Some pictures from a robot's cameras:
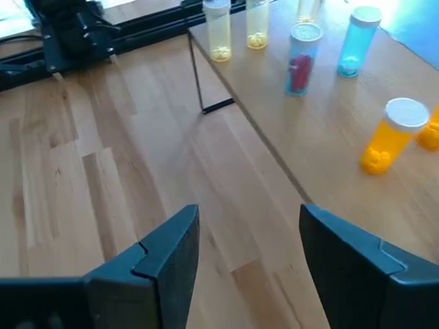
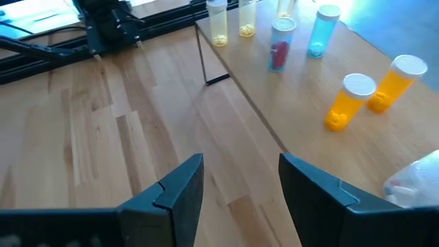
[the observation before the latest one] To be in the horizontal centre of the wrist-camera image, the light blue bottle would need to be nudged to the left.
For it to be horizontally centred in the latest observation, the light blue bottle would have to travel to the left.
